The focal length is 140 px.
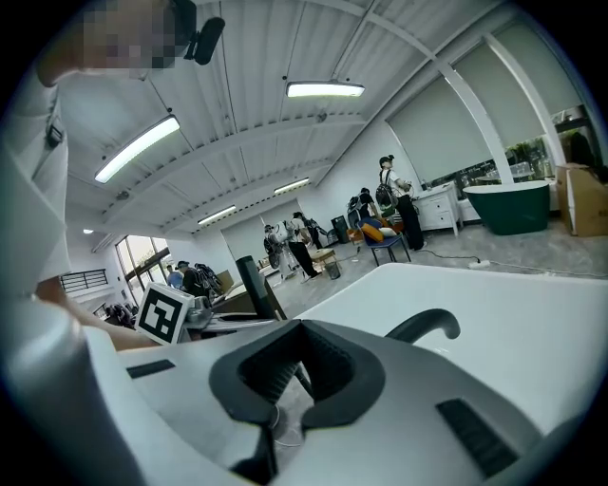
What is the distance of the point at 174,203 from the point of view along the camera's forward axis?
7.859ft

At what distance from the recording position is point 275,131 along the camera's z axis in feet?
6.006

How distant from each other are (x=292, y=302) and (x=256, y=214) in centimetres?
319.5

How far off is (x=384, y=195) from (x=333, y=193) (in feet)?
10.326

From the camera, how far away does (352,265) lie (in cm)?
267.1

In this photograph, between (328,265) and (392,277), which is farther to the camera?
(328,265)

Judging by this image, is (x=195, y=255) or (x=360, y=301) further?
(x=195, y=255)

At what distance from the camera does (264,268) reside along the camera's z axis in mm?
4687

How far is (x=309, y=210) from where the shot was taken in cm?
459.0

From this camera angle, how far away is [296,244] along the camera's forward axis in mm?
2803

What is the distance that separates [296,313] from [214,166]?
2.857 metres

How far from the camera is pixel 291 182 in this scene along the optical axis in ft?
12.890

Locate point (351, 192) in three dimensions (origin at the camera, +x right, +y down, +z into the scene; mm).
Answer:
(1408, -1713, 4123)

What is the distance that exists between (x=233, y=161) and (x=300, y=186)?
8.054 feet

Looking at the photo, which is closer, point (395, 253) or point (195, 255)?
point (395, 253)

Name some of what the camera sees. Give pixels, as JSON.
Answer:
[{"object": "thin hose", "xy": [275, 422]}, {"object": "faucet", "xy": [424, 325]}]

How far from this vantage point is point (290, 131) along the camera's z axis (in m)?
1.946

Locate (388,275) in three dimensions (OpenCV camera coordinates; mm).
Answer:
(521, 174, 822)
